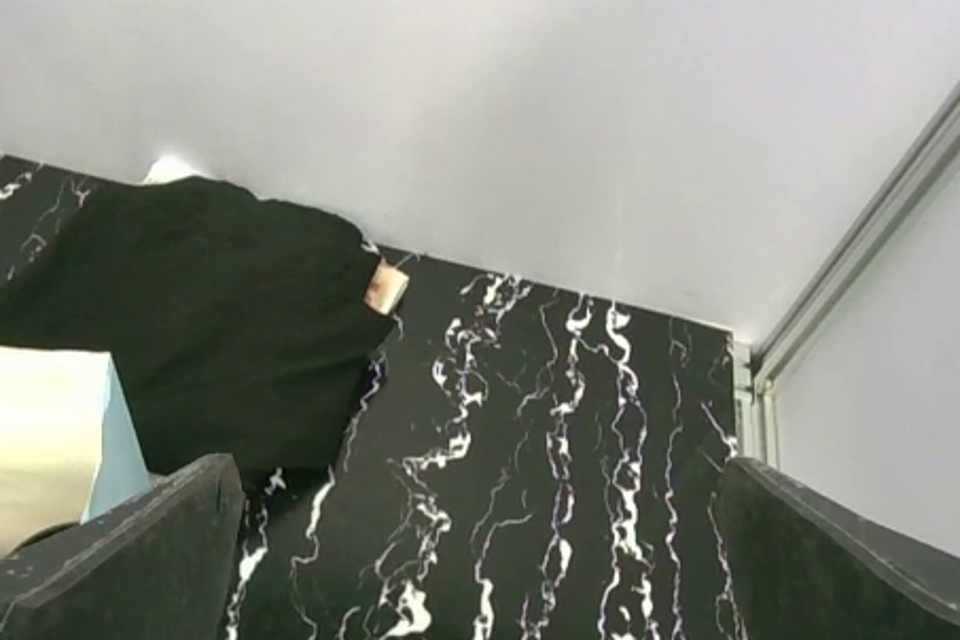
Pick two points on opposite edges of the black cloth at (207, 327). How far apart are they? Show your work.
Actual size ~ 27.7 cm
Edges: (39, 256), (359, 392)
Size in pixels = sqrt((359 - 39)**2 + (392 - 256)**2) = 348 px
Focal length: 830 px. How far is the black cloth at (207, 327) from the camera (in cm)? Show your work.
Depth = focal length * actual size / size in pixels = 830 * 27.7 / 348 = 66.1 cm
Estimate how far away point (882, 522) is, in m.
0.604
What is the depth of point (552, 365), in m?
0.774
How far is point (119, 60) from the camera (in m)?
0.693
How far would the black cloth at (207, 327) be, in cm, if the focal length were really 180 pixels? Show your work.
Depth = focal length * actual size / size in pixels = 180 * 27.7 / 348 = 14.3 cm
